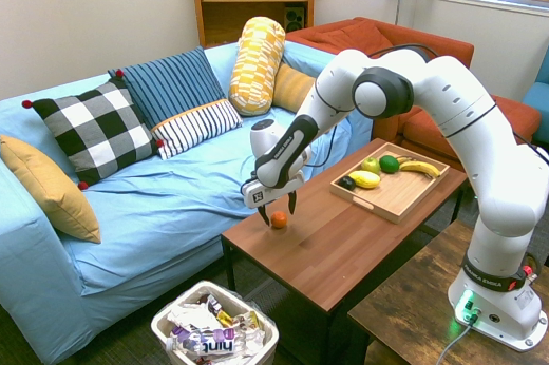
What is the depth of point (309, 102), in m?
0.969
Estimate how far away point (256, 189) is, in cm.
123.5
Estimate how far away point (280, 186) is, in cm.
109.2
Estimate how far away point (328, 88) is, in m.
0.925
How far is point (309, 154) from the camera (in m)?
1.157
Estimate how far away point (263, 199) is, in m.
1.268
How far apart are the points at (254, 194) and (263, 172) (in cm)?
18.3
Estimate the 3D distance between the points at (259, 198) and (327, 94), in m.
0.447
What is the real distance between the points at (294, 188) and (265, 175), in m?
0.244
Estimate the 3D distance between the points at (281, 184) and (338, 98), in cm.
28.0
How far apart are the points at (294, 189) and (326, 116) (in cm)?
39.8
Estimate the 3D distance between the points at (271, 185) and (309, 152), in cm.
14.8
